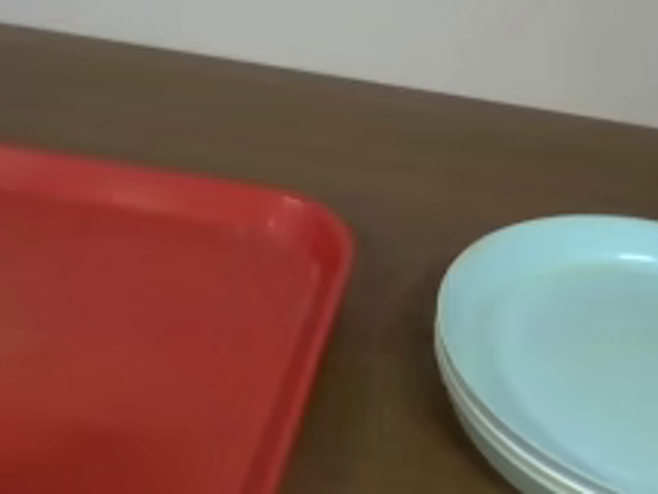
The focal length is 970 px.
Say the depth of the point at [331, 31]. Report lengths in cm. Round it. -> 62 cm
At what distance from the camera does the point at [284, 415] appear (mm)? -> 346 mm
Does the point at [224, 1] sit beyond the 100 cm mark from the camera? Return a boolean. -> False
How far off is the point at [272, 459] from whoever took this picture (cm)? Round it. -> 32 cm
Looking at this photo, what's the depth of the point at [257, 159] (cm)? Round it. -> 52 cm
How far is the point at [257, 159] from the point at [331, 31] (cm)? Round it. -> 14 cm
